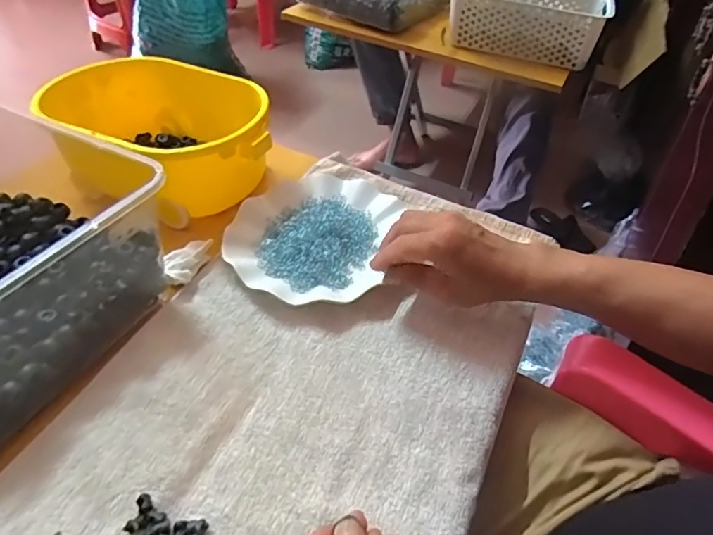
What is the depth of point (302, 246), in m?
0.51
